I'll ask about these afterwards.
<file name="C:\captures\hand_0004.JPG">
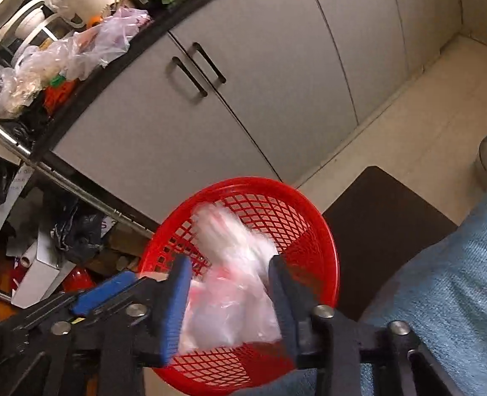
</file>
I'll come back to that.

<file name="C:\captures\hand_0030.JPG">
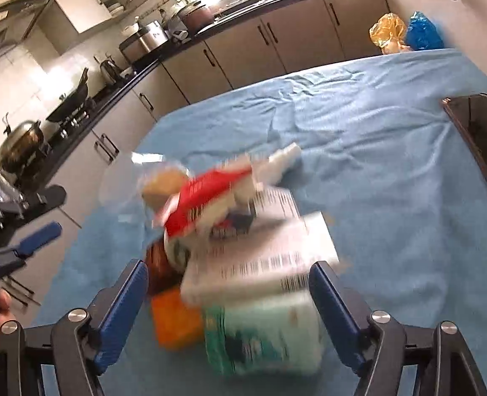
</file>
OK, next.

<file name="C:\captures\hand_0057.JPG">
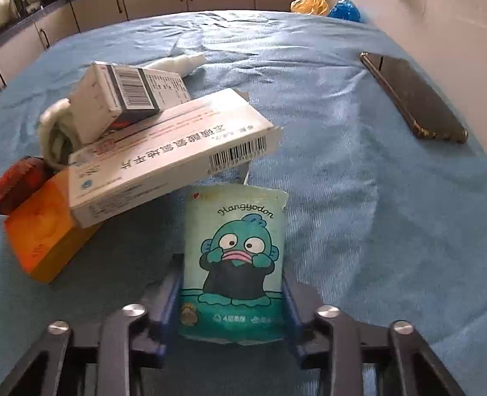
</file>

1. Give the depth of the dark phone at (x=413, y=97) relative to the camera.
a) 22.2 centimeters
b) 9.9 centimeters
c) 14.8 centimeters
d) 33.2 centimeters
a) 22.2 centimeters
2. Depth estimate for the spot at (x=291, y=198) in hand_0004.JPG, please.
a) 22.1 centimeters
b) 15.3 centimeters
a) 22.1 centimeters
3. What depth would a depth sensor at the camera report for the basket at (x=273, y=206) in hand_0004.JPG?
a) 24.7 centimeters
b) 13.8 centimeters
a) 24.7 centimeters
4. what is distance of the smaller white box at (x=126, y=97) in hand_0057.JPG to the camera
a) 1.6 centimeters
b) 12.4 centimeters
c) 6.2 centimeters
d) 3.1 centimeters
b) 12.4 centimeters
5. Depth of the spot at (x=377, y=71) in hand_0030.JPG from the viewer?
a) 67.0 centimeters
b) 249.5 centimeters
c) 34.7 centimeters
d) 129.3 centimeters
c) 34.7 centimeters
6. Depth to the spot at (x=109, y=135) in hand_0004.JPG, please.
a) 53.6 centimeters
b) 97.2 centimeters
a) 53.6 centimeters
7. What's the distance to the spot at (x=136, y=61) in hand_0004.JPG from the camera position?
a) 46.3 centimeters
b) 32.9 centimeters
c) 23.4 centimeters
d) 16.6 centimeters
a) 46.3 centimeters
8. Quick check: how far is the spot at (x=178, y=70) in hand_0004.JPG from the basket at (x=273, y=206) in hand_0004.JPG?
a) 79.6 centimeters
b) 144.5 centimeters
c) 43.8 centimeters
c) 43.8 centimeters
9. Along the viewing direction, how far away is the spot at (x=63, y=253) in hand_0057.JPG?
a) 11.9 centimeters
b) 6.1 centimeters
a) 11.9 centimeters
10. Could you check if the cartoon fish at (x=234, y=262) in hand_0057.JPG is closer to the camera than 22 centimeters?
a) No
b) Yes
b) Yes
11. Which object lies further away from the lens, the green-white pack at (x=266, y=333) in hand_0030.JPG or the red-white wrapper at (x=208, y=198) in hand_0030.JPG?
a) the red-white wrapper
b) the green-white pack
a) the red-white wrapper
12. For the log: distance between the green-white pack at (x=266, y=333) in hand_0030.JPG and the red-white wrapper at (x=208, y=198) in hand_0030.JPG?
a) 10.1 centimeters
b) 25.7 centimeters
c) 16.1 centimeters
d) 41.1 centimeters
a) 10.1 centimeters
